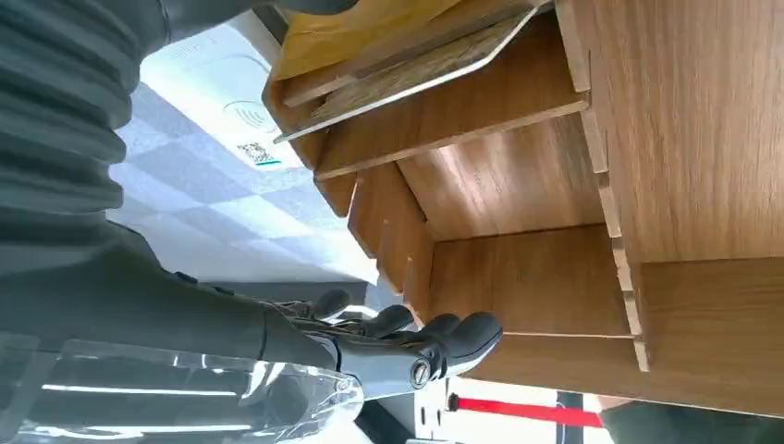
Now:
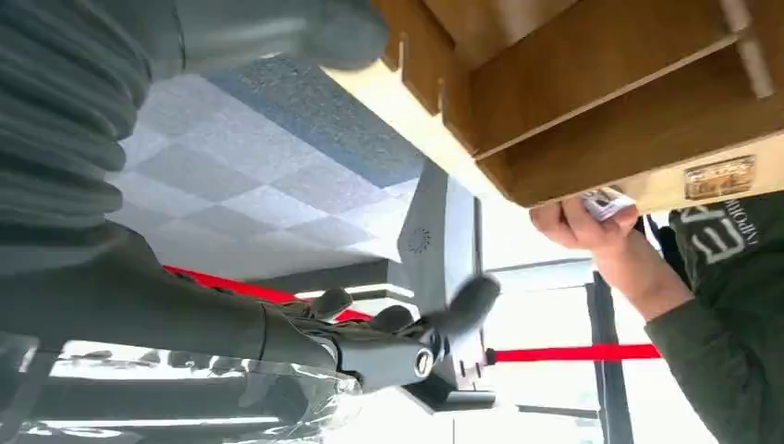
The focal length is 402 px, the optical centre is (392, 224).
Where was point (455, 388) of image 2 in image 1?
[412, 436]
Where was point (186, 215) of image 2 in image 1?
[173, 212]
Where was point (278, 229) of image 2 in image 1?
[263, 238]
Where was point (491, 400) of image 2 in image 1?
out of view
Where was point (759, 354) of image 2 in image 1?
out of view
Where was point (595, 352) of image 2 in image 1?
[555, 414]
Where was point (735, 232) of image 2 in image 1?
hidden
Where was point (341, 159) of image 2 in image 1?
hidden
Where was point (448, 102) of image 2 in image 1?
[411, 281]
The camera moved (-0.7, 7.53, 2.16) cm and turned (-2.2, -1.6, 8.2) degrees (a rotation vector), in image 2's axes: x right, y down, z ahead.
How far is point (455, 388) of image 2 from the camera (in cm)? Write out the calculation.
In image 1: (412, 436)
Lens distortion: small
Corrected for the turn = (412, 436) rotated by (2.2, 1.6, -8.2) degrees = (451, 412)
Parallax in y = 412 - 388 = 24 px
Pixels from centre = 412 - 224 = 188 px
Depth = (focal length × move down - pixels from centre × move ahead) / parallax = (402 × 7.53 - 188 × 2.16) / 24 = (3027.06 - 406.08) / 24 = 2620.98 / 24 = 109.2 cm
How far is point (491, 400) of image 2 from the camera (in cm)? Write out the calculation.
In image 1: out of view, so can't triangulate
Estimated depth ≈ 123.3 cm
